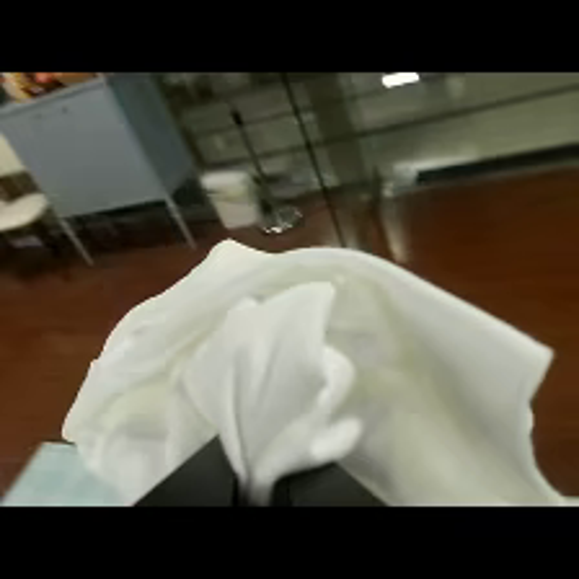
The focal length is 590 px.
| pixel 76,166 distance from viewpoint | 2.93 m. |
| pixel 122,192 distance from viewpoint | 2.96 m. |
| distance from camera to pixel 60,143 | 2.86 m. |
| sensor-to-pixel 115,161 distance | 2.85 m. |
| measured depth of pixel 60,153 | 2.91 m. |
